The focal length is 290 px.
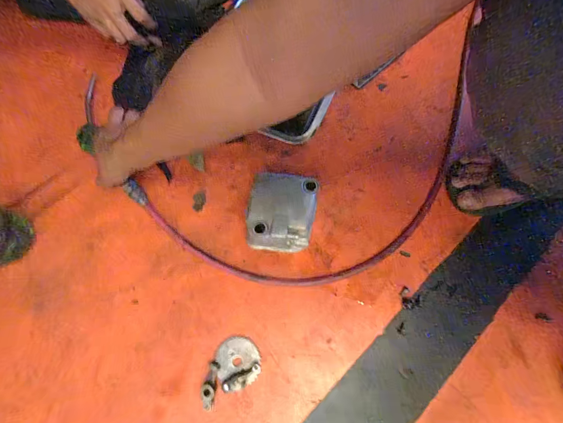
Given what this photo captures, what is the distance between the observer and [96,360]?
1.287ft

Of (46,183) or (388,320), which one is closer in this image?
(388,320)

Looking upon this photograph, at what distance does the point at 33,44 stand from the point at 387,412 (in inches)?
31.78

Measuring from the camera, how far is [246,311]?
1.359ft

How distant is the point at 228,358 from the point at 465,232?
395 mm

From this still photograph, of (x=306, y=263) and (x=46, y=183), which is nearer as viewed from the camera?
(x=306, y=263)

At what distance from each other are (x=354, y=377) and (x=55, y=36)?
734mm

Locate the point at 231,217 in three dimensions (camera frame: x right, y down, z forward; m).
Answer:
(-0.080, 0.009, 0.464)

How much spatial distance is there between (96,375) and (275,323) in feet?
0.815

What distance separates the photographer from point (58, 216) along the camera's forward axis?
1.538ft

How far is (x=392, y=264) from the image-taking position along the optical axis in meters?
0.429

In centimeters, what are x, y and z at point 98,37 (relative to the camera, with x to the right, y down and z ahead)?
(-32.7, -31.2, 51.5)

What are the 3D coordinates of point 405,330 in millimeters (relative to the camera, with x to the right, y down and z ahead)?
(173, 166, 402)

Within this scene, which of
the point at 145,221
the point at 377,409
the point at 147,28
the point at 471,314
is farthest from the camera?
the point at 147,28

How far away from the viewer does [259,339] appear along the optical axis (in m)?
0.399

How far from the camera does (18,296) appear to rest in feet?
1.392

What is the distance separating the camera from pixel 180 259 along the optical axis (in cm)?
44.6

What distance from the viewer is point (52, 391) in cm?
37.9

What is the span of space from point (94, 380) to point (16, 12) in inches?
23.35

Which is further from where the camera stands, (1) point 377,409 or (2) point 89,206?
(2) point 89,206

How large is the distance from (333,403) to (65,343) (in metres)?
0.375

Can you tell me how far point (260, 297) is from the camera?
0.419 metres

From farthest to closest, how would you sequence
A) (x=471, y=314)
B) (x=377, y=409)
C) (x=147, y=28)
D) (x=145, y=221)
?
(x=147, y=28) > (x=145, y=221) > (x=471, y=314) > (x=377, y=409)
